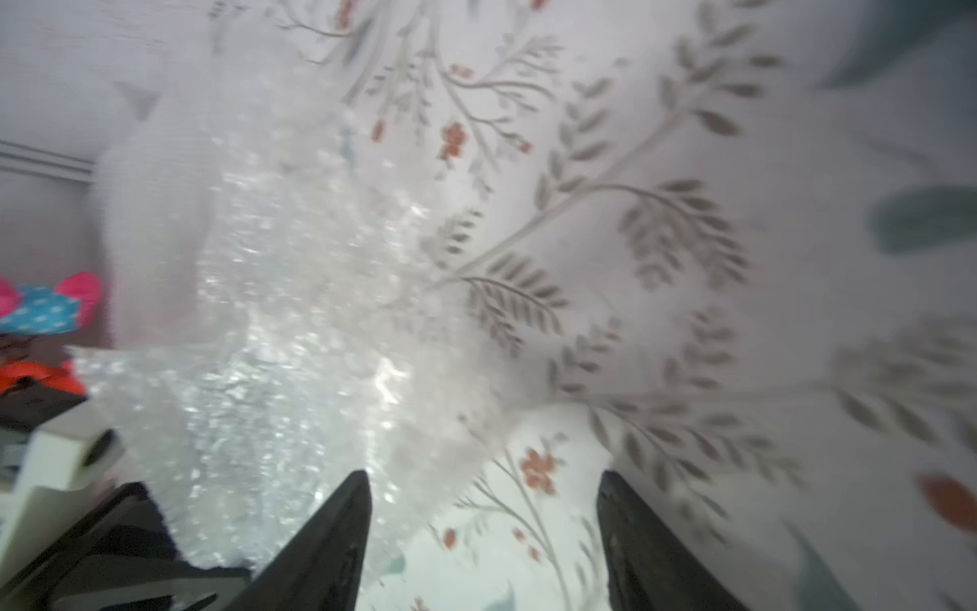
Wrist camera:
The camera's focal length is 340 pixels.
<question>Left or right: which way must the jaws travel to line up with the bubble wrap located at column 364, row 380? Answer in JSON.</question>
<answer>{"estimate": "left"}</answer>
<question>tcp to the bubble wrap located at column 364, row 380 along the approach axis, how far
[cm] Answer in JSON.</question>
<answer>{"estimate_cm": 6.7}</answer>
